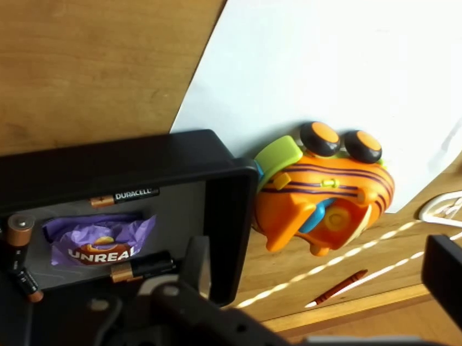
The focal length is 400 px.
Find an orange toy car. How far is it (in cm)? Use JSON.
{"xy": [325, 195], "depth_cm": 26.3}
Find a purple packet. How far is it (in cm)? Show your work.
Location: (99, 239)
Endpoints: (52, 243), (147, 236)
Size in pixels = sqrt((147 - 52)^2 + (243 - 236)^2) = 95 px
Real size ≈ 6.0 cm
Distance = focal length * real size / size in pixels = 400 * 6.0 / 95 = 25.3 cm
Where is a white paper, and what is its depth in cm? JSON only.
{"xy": [405, 70], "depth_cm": 27.0}
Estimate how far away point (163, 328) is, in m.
0.113
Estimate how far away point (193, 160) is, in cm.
22.4
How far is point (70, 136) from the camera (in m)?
0.228
